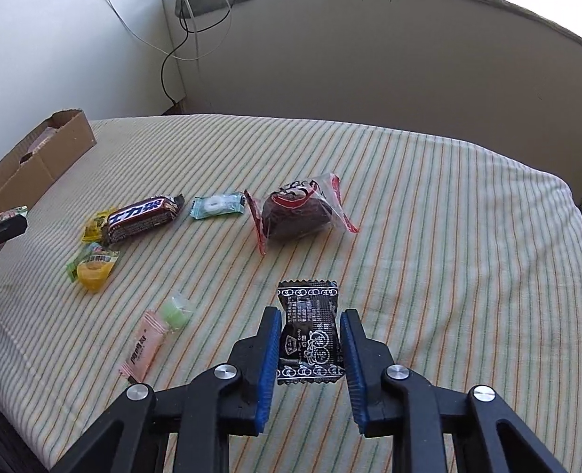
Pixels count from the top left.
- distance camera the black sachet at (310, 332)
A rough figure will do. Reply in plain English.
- The camera is 11 centimetres from the black sachet at (310, 332).
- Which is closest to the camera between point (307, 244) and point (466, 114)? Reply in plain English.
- point (307, 244)
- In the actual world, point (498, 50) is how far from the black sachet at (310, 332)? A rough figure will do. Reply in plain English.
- Roughly 62 centimetres in a straight line.
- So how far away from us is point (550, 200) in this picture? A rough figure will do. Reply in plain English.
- I'd say 20 centimetres.
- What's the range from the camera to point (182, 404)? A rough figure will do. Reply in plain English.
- 7 centimetres.
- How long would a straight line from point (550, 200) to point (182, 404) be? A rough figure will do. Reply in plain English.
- It comes to 32 centimetres.
